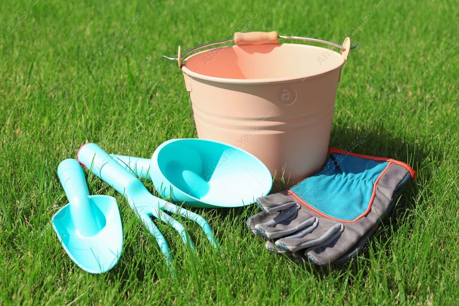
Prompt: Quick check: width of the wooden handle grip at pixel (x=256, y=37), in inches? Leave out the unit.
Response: 0.8

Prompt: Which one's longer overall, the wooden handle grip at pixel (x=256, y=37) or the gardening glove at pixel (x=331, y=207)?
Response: gardening glove

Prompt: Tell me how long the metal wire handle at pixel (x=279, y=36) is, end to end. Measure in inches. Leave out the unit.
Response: 11.7

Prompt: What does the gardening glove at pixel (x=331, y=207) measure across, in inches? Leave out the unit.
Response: 4.8

